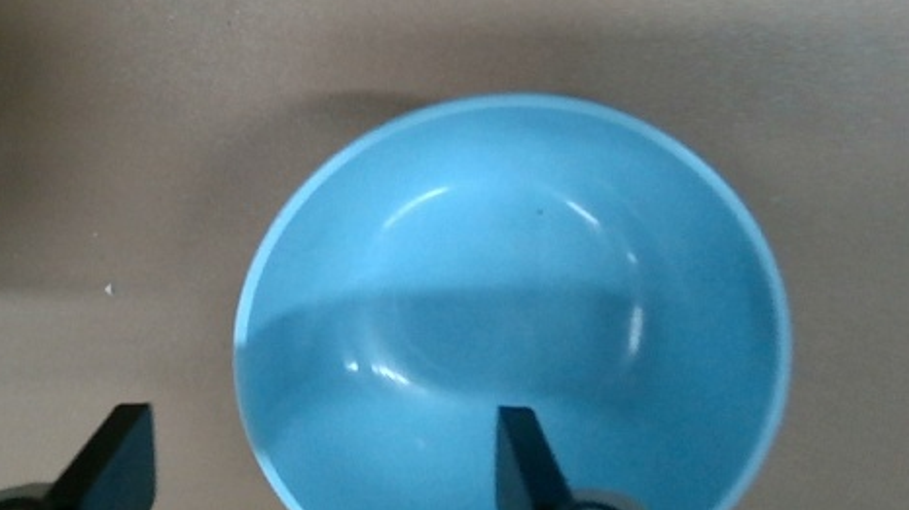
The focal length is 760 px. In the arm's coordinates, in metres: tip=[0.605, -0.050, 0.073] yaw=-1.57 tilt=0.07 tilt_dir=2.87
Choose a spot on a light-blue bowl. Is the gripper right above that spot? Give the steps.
Light-blue bowl: at (520, 326)
Going straight down, the gripper lands at: (337, 367)
Error right in the image ≈ 0.055 m
Error up in the image ≈ 0.008 m
Image right, in the arm's axes = (cos(yaw), sin(yaw)) = (cos(-1.57), sin(-1.57)) = (0.001, -1.000)
Image up, in the arm's axes = (-sin(yaw), cos(yaw)) = (1.000, 0.001)
Move = error right * image right + error up * image up = 0.055 * (0.001, -1.000) + 0.008 * (1.000, 0.001) = (0.008, -0.055) m
Target = tip + move = (0.605, -0.050) + (0.008, -0.055) = (0.613, -0.105) m
Distance to move = sqrt(0.008^2 + (-0.055)^2) = 0.056 m
Lined up (within 0.02 m)? 0.056 >= 0.02, so no
